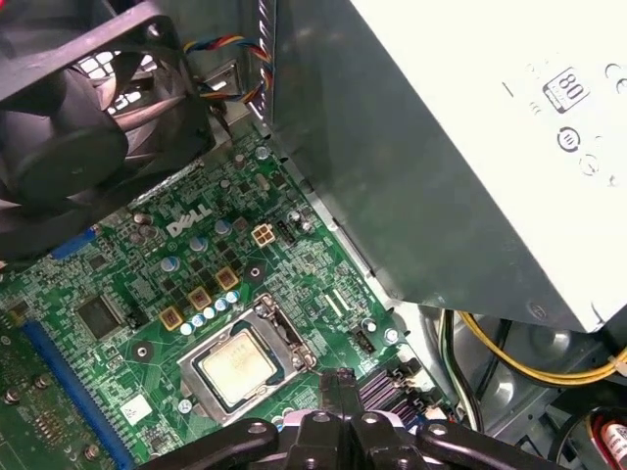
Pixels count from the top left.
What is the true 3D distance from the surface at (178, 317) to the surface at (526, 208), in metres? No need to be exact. 0.18m
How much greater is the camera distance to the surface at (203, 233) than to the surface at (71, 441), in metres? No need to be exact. 0.05m
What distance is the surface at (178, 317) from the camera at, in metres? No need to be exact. 0.21m
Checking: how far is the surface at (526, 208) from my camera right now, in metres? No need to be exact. 0.09m
